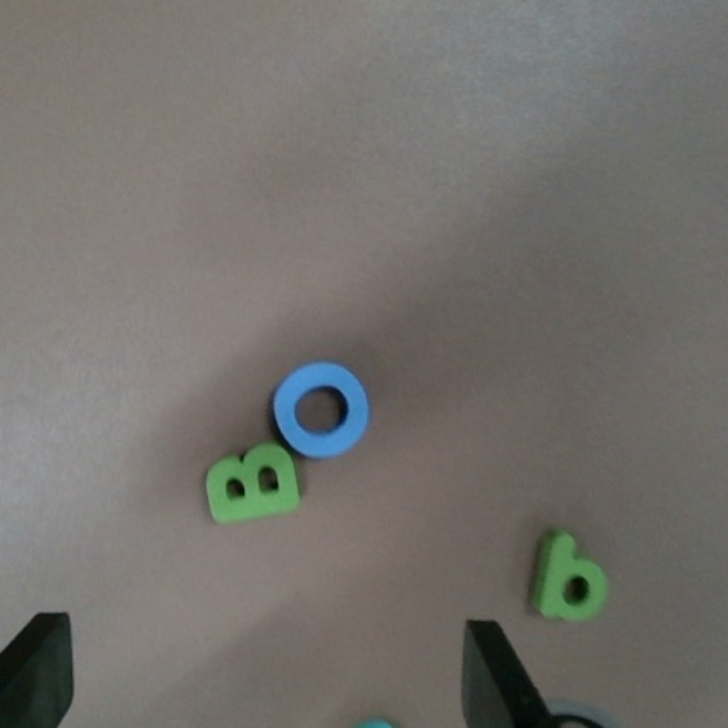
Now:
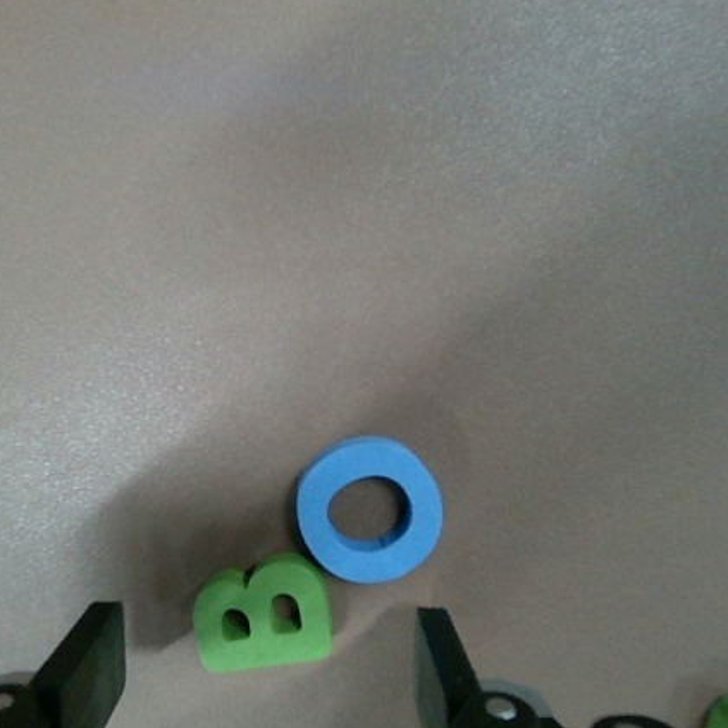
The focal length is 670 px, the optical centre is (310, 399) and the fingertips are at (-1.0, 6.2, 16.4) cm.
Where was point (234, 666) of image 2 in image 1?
[235, 517]
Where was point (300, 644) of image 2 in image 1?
[279, 500]
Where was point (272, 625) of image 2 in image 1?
[259, 488]
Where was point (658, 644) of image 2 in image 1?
[508, 495]
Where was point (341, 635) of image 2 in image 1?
[304, 497]
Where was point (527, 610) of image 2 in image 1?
[424, 474]
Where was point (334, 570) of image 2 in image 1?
[299, 449]
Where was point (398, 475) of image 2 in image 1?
[339, 385]
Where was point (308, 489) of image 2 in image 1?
[281, 396]
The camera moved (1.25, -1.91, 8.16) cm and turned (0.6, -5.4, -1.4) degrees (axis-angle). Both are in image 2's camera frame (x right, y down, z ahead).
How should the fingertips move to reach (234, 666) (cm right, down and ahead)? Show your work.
Same point in image 1: (235, 517)
Lens distortion: small
With the camera's turn undone = (235, 517) rotated by (-0.6, 5.4, 1.4) degrees = (295, 522)
Parallax in y = 522 - 666 = -144 px
Pixels from centre = 522 - 399 = 123 px
Depth = (focal length * move down - pixels from centre * move ahead) / parallax = (670 * (-1.91) - 123 * 8.16) / (-144) = (-1279.7 - 1003.68) / (-144) = -2283.38 / (-144) = 15.9 cm
Right of the camera = (x - centre x) * depth / focal length = (234 - 310) * 15.9 / 670 = -1.8 cm
Down from the camera = (y - centre y) * depth / focal length = (666 - 399) * 15.9 / 670 = 6.3 cm
From the fingertips = (right, down, depth) - fingertips = (-1.8, 6.3, 15.9) - (-1.0, 6.2, 16.4) = (-0.8, 0.1, -0.5) cm
Between the fingers? yes
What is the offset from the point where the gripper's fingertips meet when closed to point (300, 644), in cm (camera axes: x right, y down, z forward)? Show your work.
Same point in image 1: (279, 500)
Lens distortion: small
With the camera's turn undone = (279, 500) rotated by (-0.6, 5.4, 1.4) degrees = (340, 507)
Parallax in y = 507 - 644 = -137 px
Pixels from centre = 507 - 399 = 108 px
Depth = (focal length * move down - pixels from centre * move ahead) / parallax = (670 * (-1.91) - 108 * 8.16) / (-137) = (-1279.7 - 881.28) / (-137) = -2160.98 / (-137) = 15.8 cm
Right of the camera = (x - centre x) * depth / focal length = (300 - 310) * 15.8 / 670 = -0.2 cm
Down from the camera = (y - centre y) * depth / focal length = (644 - 399) * 15.8 / 670 = 5.8 cm
From the fingertips = (right, down, depth) - fingertips = (-0.2, 5.8, 15.8) - (-1.0, 6.2, 16.4) = (0.8, -0.4, -0.6) cm
Between the fingers? yes
